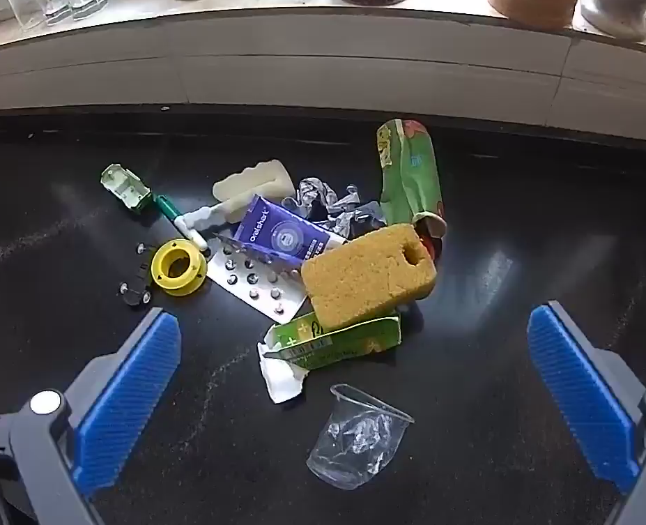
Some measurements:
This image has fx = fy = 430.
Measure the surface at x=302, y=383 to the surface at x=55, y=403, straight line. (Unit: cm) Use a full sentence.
In the real scene, the surface at x=302, y=383 and the surface at x=55, y=403 are separated by 30.0 cm, point to point.
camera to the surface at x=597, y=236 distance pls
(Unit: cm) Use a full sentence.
The surface at x=597, y=236 appears at a camera distance of 39.7 cm.
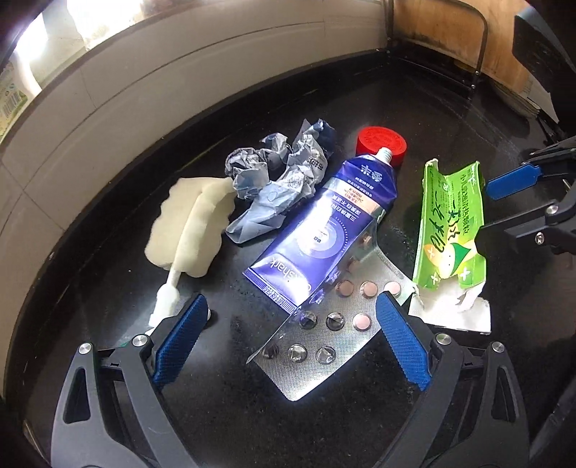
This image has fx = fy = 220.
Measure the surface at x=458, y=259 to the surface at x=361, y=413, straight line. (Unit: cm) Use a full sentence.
In the real scene, the surface at x=458, y=259 and the surface at x=361, y=413 are separated by 10.9 cm, point to point.
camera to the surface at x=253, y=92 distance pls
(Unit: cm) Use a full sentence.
The surface at x=253, y=92 appears at a camera distance of 22.6 cm.
